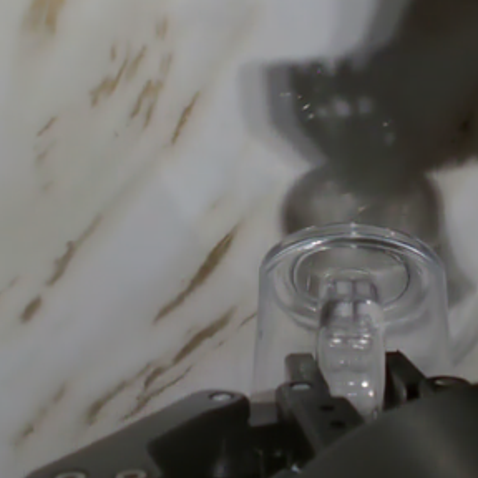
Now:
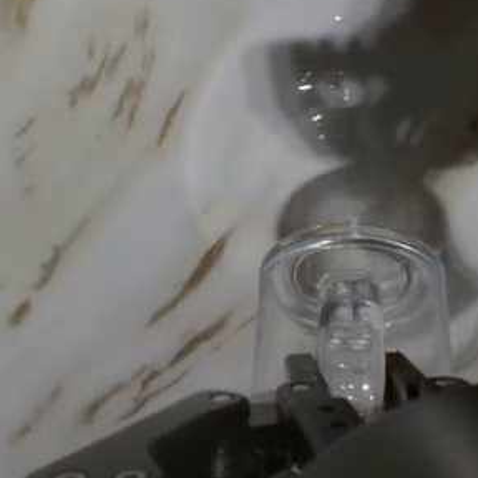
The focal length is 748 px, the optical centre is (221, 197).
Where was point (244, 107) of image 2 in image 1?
[253, 107]
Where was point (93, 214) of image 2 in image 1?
[107, 211]
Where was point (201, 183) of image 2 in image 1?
[211, 180]
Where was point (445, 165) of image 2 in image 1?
[438, 164]
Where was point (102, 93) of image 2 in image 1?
[121, 93]
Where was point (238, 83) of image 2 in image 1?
[248, 85]
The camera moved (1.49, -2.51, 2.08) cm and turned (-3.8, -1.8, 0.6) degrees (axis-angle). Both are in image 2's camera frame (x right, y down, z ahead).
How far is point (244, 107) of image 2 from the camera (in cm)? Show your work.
In image 1: (253, 107)
Lens distortion: small
With the camera's turn undone = (253, 107) rotated by (3.8, 1.8, -0.6) degrees = (276, 56)
Parallax in y = 56 - 107 = -51 px
Pixels from centre = 56 - 197 = -141 px
Depth = (focal length * move down - pixels from centre * move ahead) / parallax = (748 * (-2.51) - (-141) * 2.08) / (-51) = (-1877.48 - (-293.28)) / (-51) = -1584.2 / (-51) = 31.1 cm
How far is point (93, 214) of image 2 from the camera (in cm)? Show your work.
In image 1: (107, 211)
Lens distortion: small
With the camera's turn undone = (107, 211) rotated by (3.8, 1.8, -0.6) degrees = (131, 162)
Parallax in y = 162 - 214 = -52 px
Pixels from centre = 162 - 197 = -35 px
Depth = (focal length * move down - pixels from centre * move ahead) / parallax = (748 * (-2.51) - (-35) * 2.08) / (-52) = (-1877.48 - (-72.8)) / (-52) = -1804.68 / (-52) = 34.7 cm
